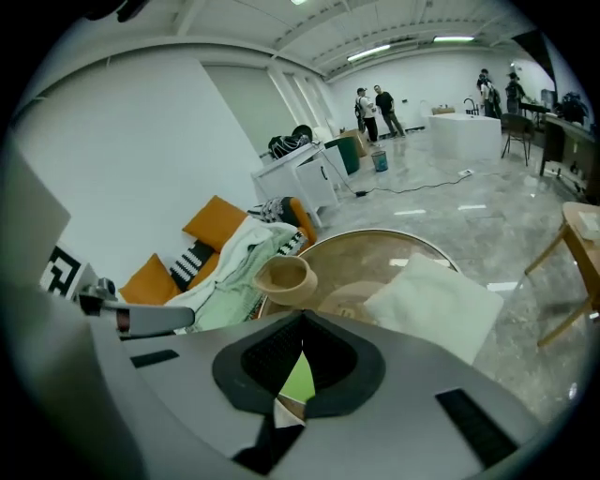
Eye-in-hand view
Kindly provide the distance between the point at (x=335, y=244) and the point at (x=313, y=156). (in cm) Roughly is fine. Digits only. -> 140
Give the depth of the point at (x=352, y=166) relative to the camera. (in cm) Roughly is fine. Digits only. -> 227
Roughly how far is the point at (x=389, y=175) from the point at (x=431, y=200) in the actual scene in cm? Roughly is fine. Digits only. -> 88
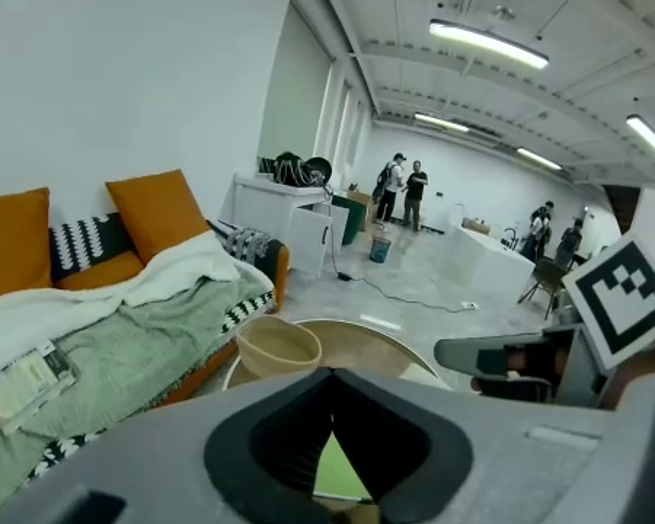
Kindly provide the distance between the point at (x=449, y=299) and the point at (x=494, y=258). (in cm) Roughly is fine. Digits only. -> 90
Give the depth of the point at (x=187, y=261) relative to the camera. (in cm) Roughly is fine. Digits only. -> 84
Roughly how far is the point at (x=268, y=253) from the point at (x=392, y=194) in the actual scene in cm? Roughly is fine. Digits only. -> 455
